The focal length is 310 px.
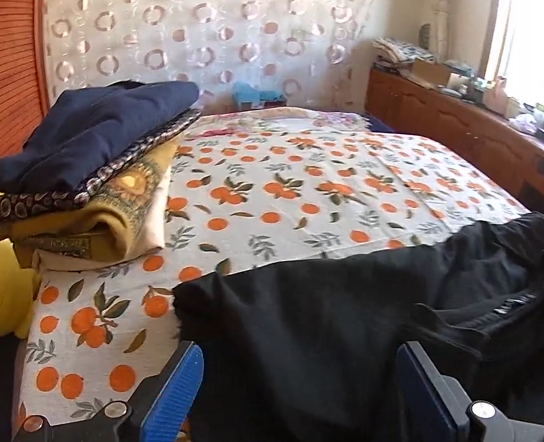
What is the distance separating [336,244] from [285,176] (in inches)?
5.68

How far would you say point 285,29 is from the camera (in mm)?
1956

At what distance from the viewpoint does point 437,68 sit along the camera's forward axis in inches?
67.31

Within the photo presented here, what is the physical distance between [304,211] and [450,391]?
0.28m

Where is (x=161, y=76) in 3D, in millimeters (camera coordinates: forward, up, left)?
(1913, 1012, 765)

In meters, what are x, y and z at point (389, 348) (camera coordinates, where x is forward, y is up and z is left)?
(0.188, -0.085, -0.079)

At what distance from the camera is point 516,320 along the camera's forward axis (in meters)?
0.17

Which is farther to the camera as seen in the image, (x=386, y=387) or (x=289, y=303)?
(x=289, y=303)

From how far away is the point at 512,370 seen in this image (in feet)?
0.49

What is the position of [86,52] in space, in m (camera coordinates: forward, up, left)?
(1.619, 1.180, 1.252)

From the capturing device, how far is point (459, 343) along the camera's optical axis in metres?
0.17

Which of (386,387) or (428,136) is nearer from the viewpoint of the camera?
(386,387)

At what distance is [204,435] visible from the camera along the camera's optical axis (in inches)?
5.69

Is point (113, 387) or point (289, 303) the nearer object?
point (113, 387)

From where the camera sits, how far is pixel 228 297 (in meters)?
0.21

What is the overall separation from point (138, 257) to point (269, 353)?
16.1 cm

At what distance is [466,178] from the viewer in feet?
1.57

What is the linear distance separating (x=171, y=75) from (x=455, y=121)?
1.84m

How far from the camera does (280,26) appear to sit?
1935 mm

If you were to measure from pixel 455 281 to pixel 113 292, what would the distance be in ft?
0.97

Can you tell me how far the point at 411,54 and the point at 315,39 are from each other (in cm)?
69.9

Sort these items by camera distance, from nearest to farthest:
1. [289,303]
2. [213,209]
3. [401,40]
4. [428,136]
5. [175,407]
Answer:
1. [175,407]
2. [289,303]
3. [213,209]
4. [428,136]
5. [401,40]

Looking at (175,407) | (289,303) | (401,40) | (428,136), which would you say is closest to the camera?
(175,407)
